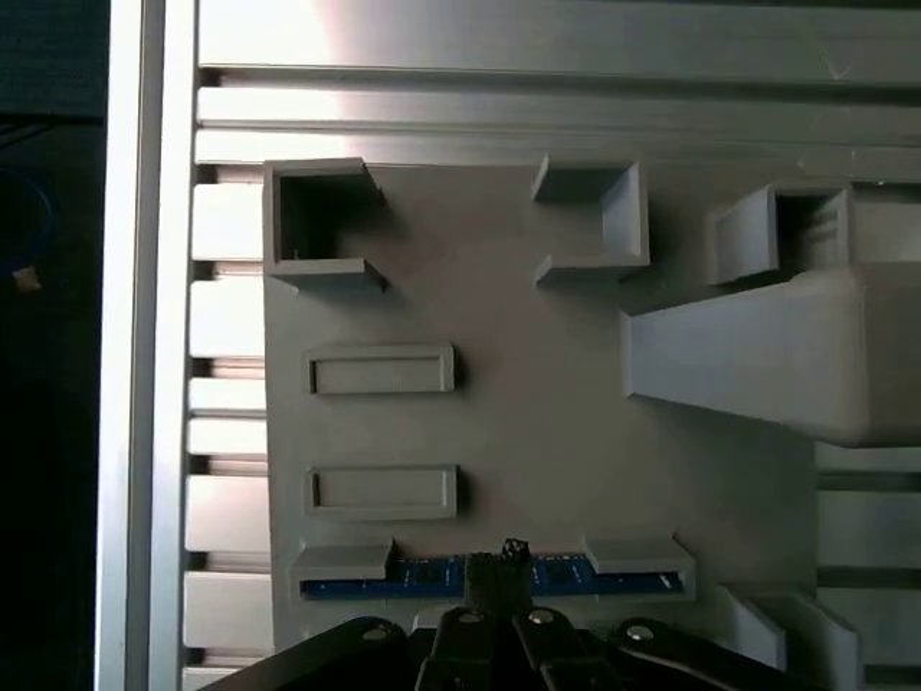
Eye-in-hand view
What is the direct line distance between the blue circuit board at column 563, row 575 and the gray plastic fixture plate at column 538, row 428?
It's about 0.055 m.
